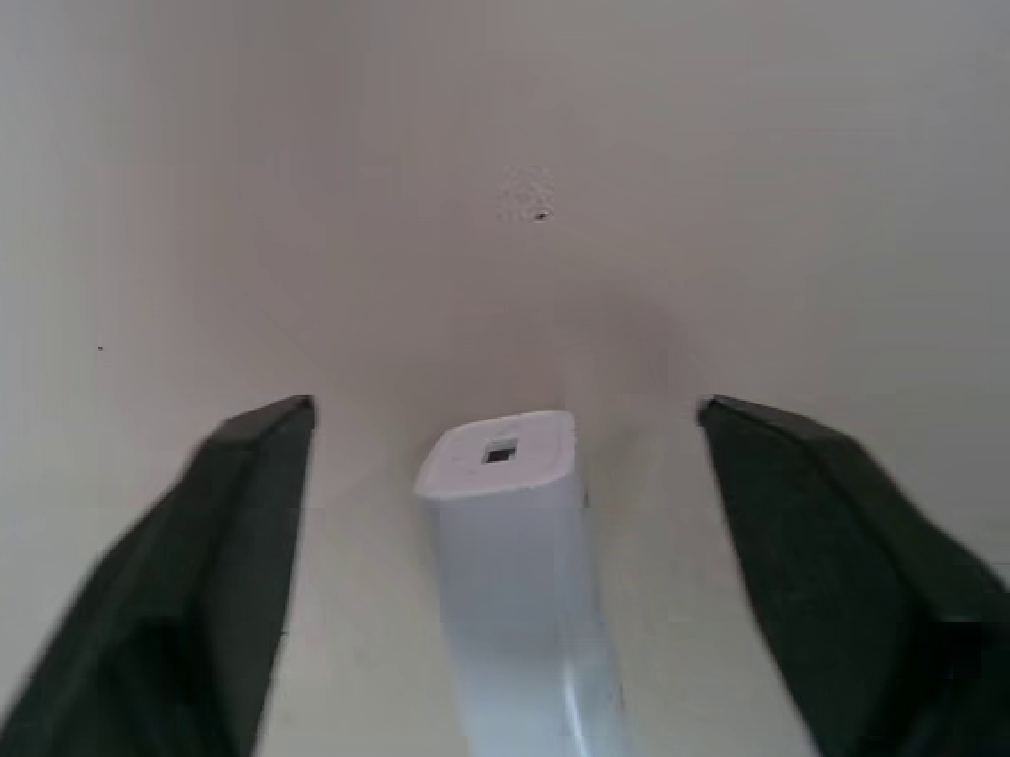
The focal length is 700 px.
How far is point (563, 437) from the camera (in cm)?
10.9
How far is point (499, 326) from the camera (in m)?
0.12
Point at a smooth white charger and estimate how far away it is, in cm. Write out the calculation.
Pixel: (515, 561)
Opposite edges: (443, 623), (597, 596)
Span in pixels = sqrt((597 - 443)**2 + (623 - 596)**2) = 156 px
Actual span ~ 2.3 cm
Depth = focal length * actual span / span in pixels = 700 * 2.3 / 156 = 10.3 cm
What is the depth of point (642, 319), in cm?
11.9
